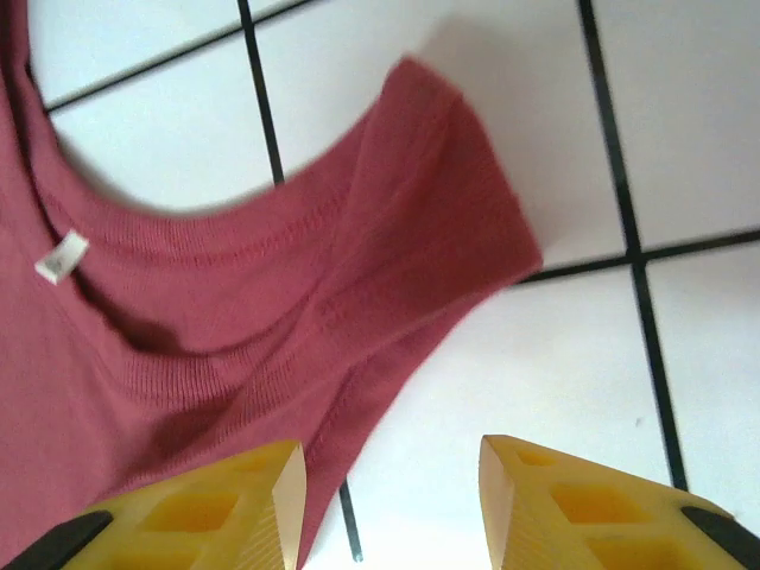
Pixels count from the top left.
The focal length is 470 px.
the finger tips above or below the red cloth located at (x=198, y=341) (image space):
Below.
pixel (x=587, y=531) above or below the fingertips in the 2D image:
Below.
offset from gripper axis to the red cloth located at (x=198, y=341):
7 centimeters left; 2 centimeters down.
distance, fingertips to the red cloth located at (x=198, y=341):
10 centimeters.
